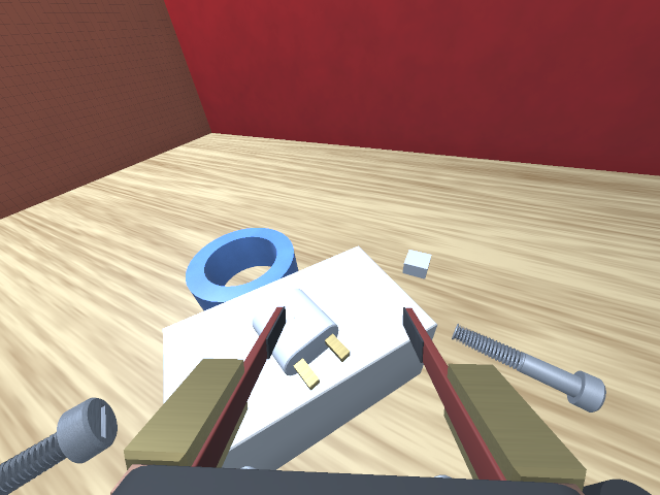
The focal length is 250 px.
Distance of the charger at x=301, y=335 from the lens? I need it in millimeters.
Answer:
About 142 millimeters.
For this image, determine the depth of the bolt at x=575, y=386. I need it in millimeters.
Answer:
About 180 millimeters.
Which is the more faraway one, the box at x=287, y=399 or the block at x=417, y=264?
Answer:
The block.
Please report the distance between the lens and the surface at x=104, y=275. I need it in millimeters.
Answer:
About 339 millimeters.
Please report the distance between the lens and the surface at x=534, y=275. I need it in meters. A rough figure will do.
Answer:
About 0.28 meters.
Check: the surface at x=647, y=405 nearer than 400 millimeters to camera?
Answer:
Yep.
